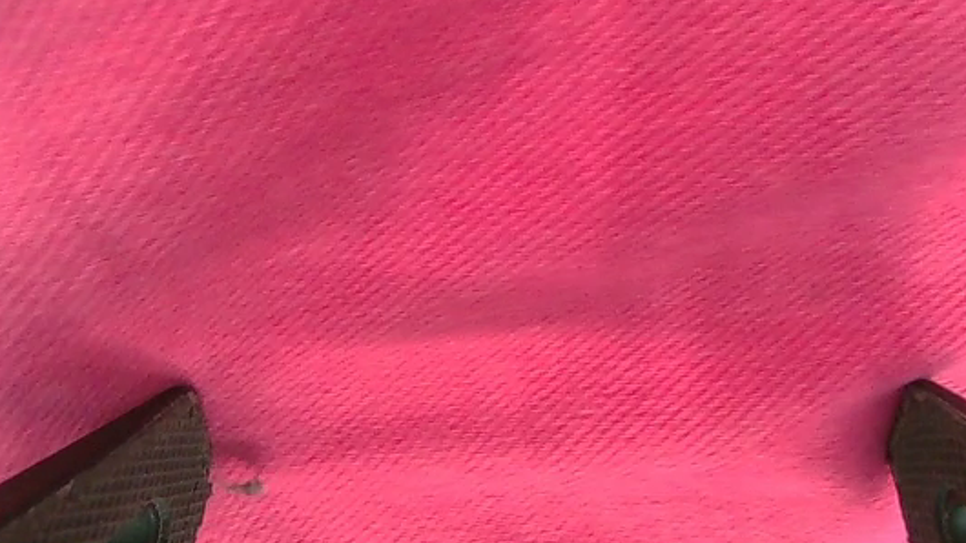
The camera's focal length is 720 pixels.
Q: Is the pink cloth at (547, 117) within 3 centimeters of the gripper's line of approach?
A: No.
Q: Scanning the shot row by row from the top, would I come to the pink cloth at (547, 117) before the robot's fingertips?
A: Yes.
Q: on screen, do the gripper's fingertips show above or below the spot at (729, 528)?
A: Above.
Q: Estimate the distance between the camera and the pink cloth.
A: 7.9 centimeters.
